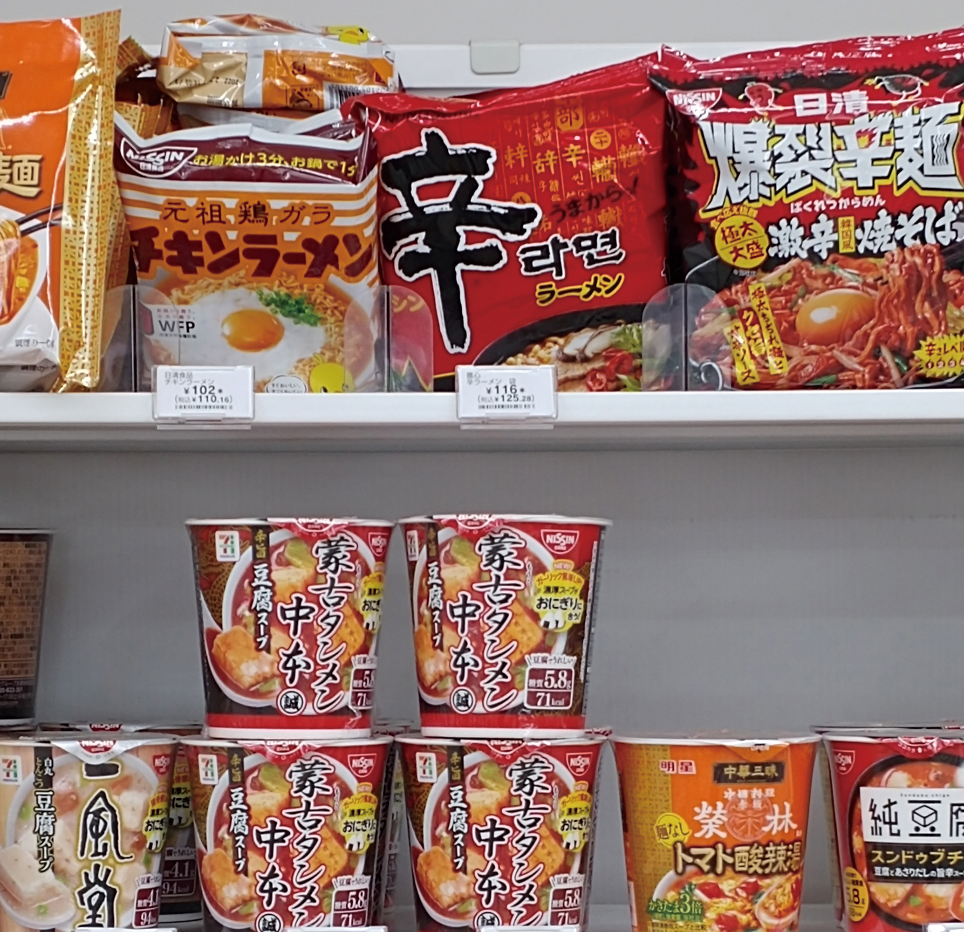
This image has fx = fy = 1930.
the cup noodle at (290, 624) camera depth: 99.0cm
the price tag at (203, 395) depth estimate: 97.9cm
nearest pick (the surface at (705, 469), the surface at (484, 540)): the surface at (484, 540)
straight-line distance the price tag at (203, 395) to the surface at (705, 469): 38.7cm
